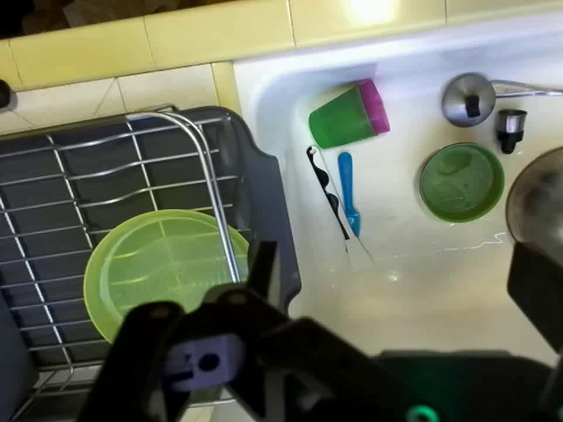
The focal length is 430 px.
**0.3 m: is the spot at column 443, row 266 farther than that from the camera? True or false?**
true

